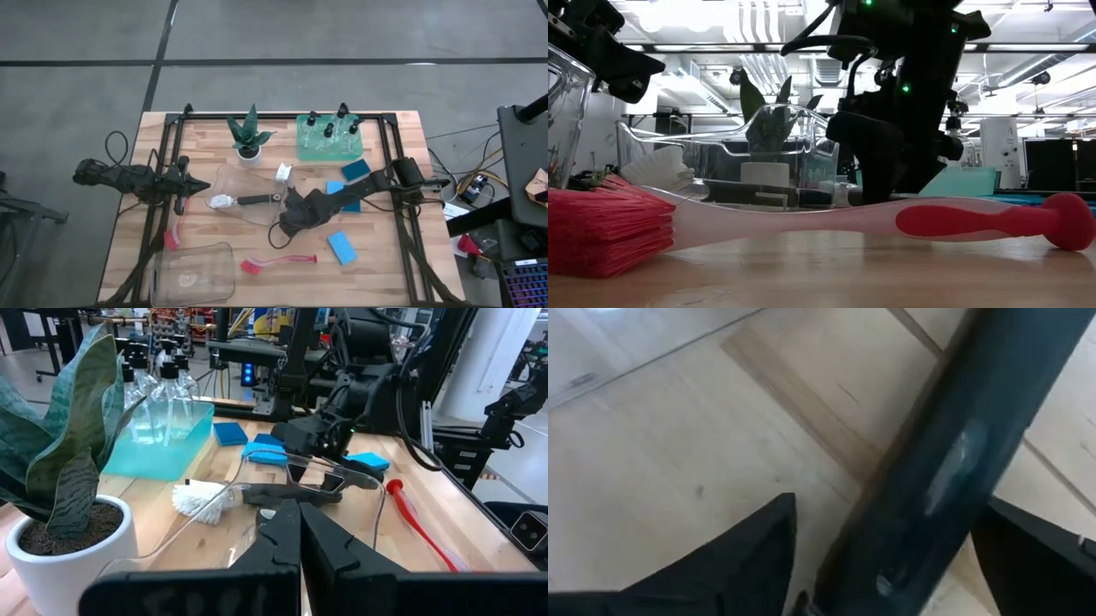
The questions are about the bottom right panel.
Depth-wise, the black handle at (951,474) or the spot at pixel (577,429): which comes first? The closer one is the black handle at (951,474).
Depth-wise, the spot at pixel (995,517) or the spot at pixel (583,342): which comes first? The closer one is the spot at pixel (995,517).
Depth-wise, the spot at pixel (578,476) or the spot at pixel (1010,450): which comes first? The closer one is the spot at pixel (1010,450).
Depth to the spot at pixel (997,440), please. The camera is 8.2 centimeters from the spot at pixel (997,440).
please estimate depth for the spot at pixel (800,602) 9.5 centimeters or so.
